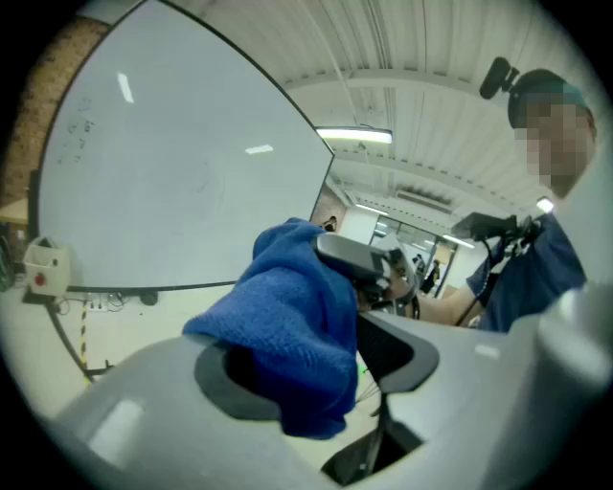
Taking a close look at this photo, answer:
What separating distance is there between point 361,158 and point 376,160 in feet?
1.043

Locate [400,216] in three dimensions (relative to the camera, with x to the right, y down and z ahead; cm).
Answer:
(313.8, -106.9, 474.7)

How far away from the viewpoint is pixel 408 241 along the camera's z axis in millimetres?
4933

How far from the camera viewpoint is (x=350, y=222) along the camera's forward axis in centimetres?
566.7

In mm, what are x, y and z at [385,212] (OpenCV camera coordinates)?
(2608, -1218, 4919)

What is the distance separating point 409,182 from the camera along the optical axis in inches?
112.16

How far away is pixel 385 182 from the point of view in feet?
10.950

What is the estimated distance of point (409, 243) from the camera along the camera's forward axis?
16.137ft

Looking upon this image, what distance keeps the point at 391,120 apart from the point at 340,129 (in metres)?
0.749

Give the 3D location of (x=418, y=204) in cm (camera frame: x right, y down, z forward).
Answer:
(258.7, -104.6, 308.8)

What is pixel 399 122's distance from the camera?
1411mm

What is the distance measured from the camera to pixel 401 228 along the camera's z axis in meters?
5.025

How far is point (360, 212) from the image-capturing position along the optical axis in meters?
5.493

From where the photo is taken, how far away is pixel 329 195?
441.4 cm

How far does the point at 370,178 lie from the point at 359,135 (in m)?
2.214
